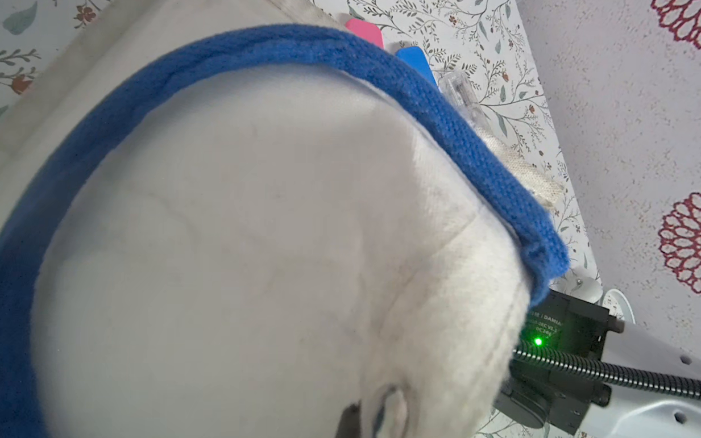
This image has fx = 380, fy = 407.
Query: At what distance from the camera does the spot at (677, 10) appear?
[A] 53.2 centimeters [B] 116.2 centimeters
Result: [A]
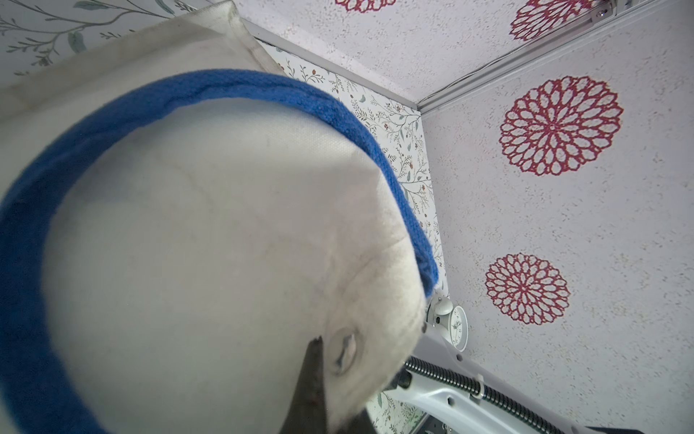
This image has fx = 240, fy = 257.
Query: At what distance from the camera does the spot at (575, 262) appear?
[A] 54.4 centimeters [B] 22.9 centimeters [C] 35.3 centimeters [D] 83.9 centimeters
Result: [A]
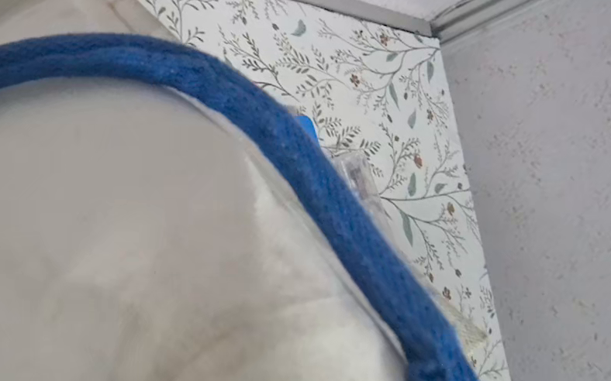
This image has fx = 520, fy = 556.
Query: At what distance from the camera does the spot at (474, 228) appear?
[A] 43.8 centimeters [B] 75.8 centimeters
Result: [B]
